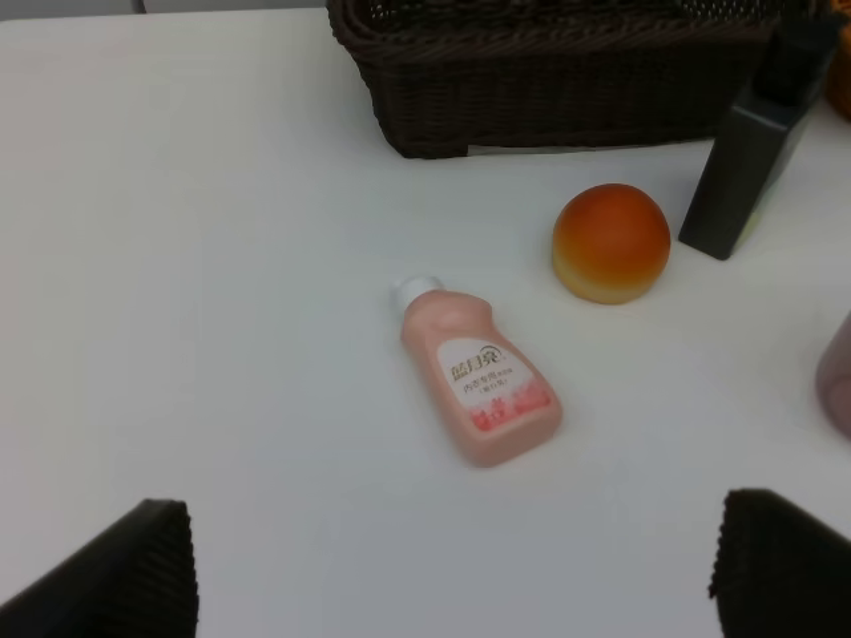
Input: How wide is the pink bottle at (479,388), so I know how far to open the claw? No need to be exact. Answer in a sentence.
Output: Edge to edge, the pink bottle at (479,388) spans 5 centimeters.
